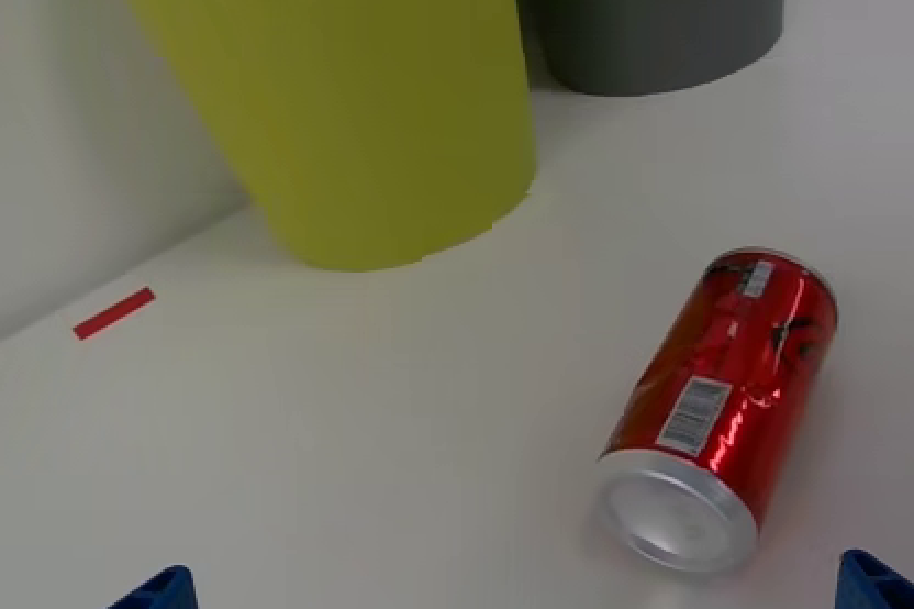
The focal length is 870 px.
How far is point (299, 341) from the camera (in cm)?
42.1
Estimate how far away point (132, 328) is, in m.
0.470
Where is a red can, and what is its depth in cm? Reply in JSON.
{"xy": [697, 458], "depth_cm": 24.3}
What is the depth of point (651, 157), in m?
0.477
